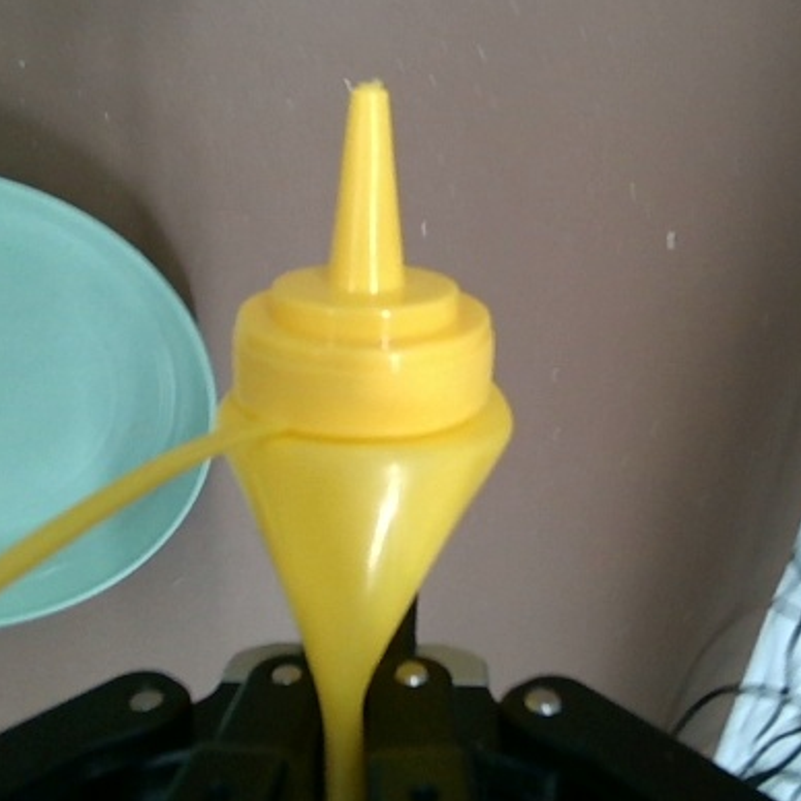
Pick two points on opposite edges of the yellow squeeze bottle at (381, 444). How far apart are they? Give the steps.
Physical size ≈ 4.1 cm
Edge pixels: (242, 483), (509, 409)
Apparent size = √((509 − 242)² + (483 − 409)²) = 277 px
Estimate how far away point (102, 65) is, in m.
0.281
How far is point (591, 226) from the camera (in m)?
0.372
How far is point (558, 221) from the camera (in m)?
0.366
